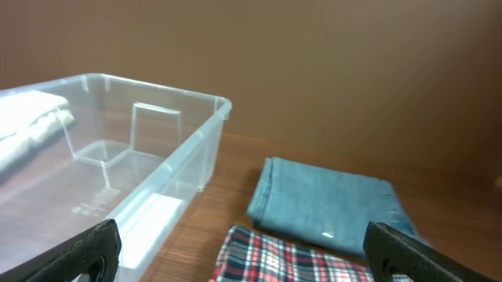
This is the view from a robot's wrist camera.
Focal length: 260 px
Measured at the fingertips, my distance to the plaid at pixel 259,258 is 19.5 cm.
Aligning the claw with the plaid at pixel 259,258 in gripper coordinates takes 1.0 cm right and 15.3 cm down.
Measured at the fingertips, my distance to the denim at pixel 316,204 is 30.1 cm.
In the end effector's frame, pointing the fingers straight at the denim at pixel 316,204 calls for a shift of 9.8 cm right and 16.9 cm down.
